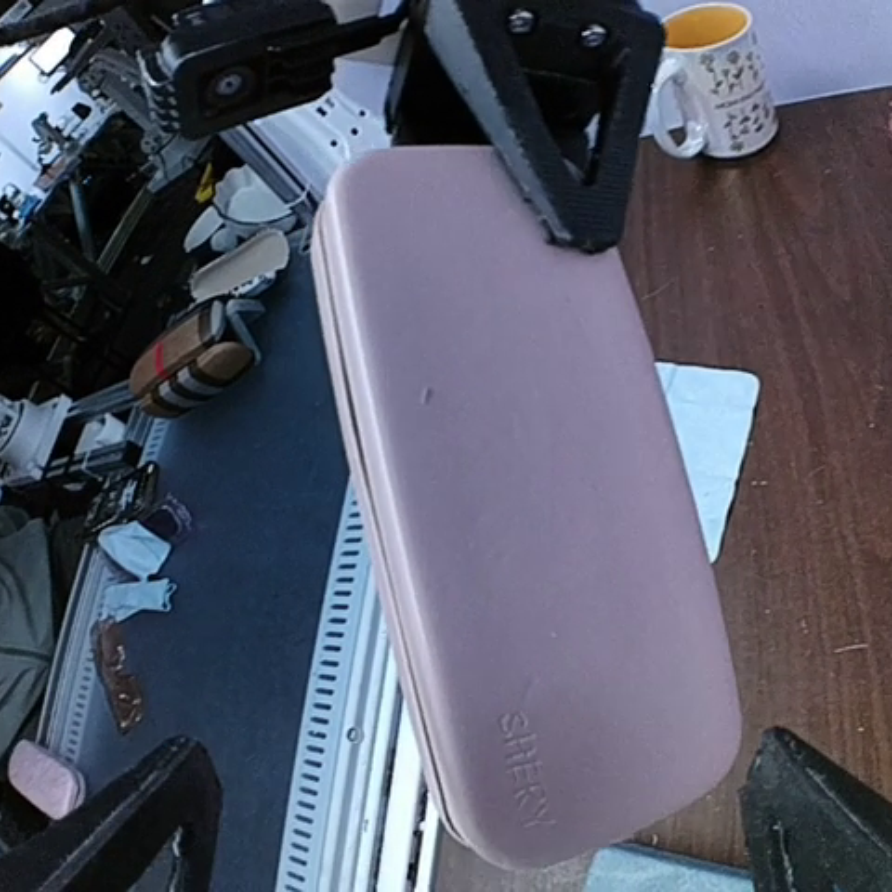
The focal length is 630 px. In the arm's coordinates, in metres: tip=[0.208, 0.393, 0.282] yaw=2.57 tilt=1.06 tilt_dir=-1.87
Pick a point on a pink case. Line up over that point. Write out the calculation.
Pink case: pixel (554, 612)
Going straight down, the gripper lands at: (524, 782)
Gap right in the picture ≈ 0.009 m
Gap up in the picture ≈ 0.033 m
Picture right, in the arm's axes = (cos(yaw), sin(yaw)) = (cos(2.57), sin(2.57)) = (-0.841, 0.541)
Picture up, in the arm's axes = (-sin(yaw), cos(yaw)) = (-0.541, -0.841)
Move = gap right · picture right + gap up · picture up = 0.009 · (-0.841, 0.541) + 0.033 · (-0.541, -0.841) = (-0.025, -0.023) m
Goal = tip + move = (0.208, 0.393) + (-0.025, -0.023) = (0.183, 0.370) m
Distance to move = √((-0.025)² + (-0.023)²) = 0.034 m
Lined up before moving (within 0.02 m)? 0.034 ≥ 0.02, so no
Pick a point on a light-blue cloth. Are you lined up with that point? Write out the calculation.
Light-blue cloth: pixel (710, 400)
Going straight down, the gripper lands at: (524, 782)
Gap right in the picture ≈ 0.049 m
Gap up in the picture ≈ 0.238 m
Picture right, in the arm's axes = (cos(yaw), sin(yaw)) = (cos(2.57), sin(2.57)) = (-0.841, 0.541)
Picture up, in the arm's axes = (-sin(yaw), cos(yaw)) = (-0.541, -0.841)
Move = gap right · picture right + gap up · picture up = 0.049 · (-0.841, 0.541) + 0.238 · (-0.541, -0.841) = (-0.170, -0.174) m
Goal = tip + move = (0.208, 0.393) + (-0.170, -0.174) = (0.038, 0.219) m
Distance to move = √((-0.170)² + (-0.174)²) = 0.243 m
Lined up (within 0.02 m)? 0.243 ≥ 0.02, so no
